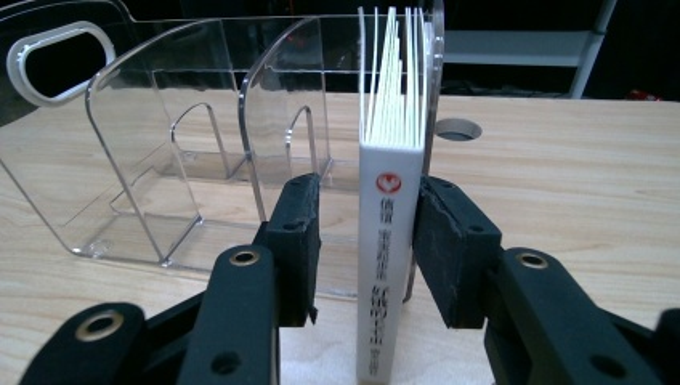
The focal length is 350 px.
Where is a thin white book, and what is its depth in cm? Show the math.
Pixel: (400, 148)
Edge pixels: (360, 195), (416, 196)
Apparent span = √((416 - 360)² + (196 - 195)²) = 56 px
Actual span ≈ 1.3 cm
Depth = focal length × actual span / apparent span = 350 × 1.3 / 56 = 8.1 cm
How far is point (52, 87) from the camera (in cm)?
22.2
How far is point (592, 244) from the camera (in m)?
0.227
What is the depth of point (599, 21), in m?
1.463
